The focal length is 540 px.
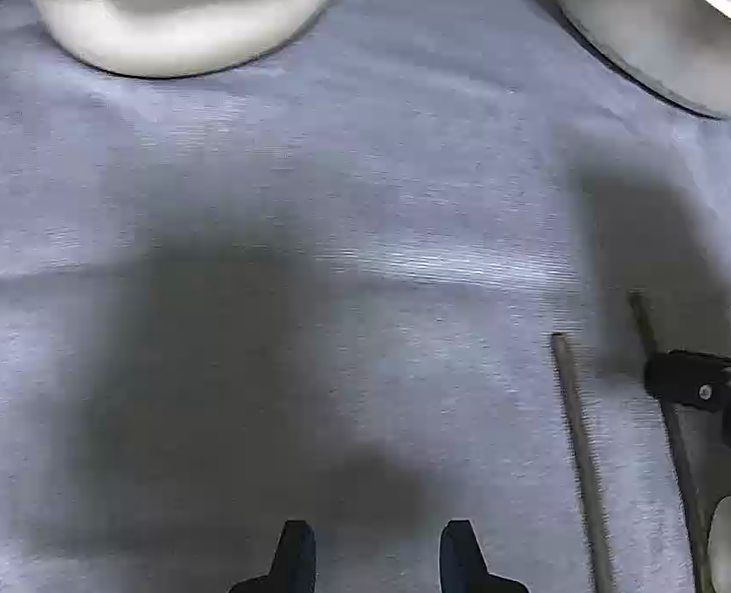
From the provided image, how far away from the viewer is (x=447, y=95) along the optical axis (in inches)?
10.66

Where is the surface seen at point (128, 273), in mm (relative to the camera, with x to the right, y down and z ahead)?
(-94, -12, 200)

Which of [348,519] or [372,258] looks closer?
[348,519]

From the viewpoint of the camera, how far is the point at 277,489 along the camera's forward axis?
6.73 inches

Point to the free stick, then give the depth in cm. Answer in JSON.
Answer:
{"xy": [585, 481], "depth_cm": 18.5}

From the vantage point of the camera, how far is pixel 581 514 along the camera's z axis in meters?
0.180

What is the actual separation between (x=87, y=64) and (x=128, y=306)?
0.543 ft

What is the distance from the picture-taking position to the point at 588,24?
0.998 feet

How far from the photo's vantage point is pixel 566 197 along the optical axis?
0.250 metres

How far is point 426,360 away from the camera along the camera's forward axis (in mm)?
200

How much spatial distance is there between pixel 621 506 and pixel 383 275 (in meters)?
0.134

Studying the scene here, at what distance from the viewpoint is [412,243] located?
22.3 centimetres

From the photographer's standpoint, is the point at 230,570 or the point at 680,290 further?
the point at 680,290

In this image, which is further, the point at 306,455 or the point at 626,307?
the point at 626,307

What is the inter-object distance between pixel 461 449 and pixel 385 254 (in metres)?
0.084

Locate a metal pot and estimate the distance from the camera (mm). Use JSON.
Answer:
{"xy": [660, 20], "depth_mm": 267}

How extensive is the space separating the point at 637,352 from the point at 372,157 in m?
0.147

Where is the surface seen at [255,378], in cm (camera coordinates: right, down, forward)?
(-4.0, 2.9, 18.8)

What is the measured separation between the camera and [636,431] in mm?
199

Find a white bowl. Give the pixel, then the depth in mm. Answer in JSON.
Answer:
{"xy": [181, 11], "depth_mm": 222}

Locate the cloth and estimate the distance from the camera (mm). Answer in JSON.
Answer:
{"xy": [285, 194], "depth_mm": 226}
